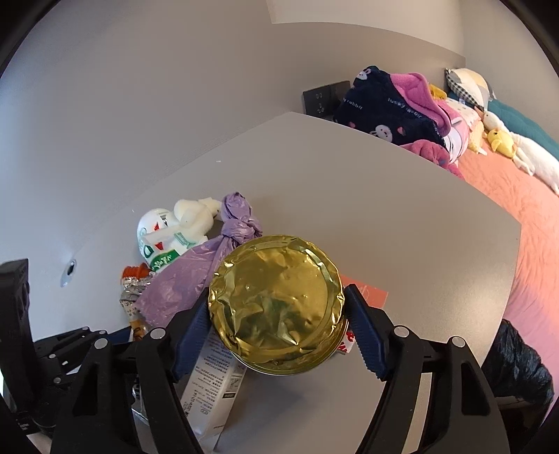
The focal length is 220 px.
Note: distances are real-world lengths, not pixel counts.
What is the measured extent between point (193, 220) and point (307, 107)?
40.7 cm

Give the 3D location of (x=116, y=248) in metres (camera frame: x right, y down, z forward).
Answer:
(-0.250, 0.021, 0.259)

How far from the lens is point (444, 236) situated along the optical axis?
0.563 feet

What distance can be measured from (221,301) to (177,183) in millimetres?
295

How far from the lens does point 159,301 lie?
0.129 m

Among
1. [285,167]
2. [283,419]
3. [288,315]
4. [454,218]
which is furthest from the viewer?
[285,167]

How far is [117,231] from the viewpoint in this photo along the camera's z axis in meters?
0.285

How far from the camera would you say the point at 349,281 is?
148mm

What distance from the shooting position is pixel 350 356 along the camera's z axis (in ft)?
0.435

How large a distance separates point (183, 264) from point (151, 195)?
248 mm

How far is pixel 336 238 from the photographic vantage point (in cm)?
19.9

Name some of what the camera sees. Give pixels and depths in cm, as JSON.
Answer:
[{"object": "grey tabletop", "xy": [384, 210], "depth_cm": 20.8}]

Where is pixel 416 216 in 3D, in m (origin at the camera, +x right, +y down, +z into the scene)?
(0.144, -0.020, 0.195)

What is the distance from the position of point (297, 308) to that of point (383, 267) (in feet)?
0.373

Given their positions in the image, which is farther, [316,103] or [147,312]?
[316,103]

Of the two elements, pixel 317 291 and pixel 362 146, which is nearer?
pixel 317 291

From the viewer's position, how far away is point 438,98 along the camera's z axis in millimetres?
464

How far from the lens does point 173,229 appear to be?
19.6 centimetres
